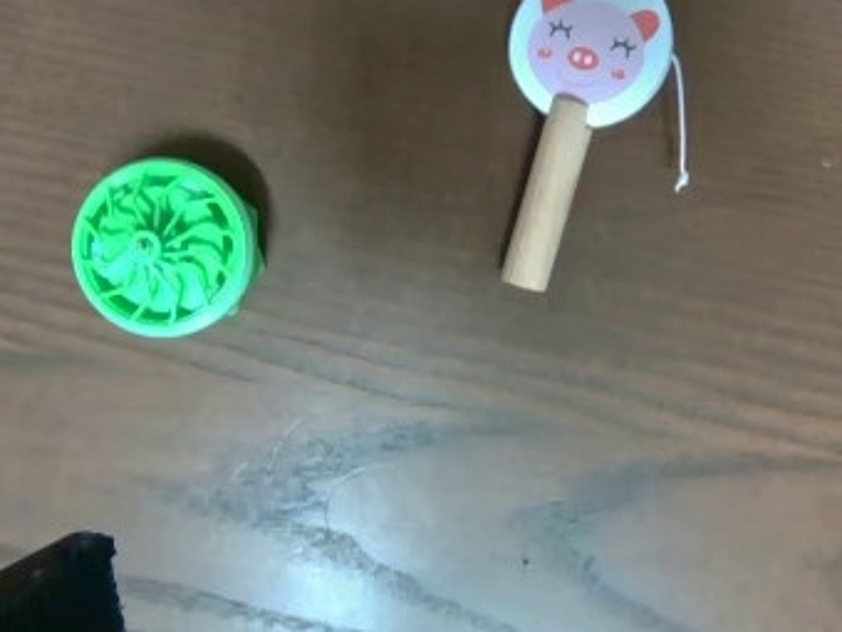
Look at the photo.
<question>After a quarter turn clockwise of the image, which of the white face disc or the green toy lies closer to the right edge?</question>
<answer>the white face disc</answer>
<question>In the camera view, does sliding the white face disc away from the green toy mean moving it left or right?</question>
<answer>right</answer>
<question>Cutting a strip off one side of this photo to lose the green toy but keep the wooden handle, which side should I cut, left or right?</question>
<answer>left</answer>
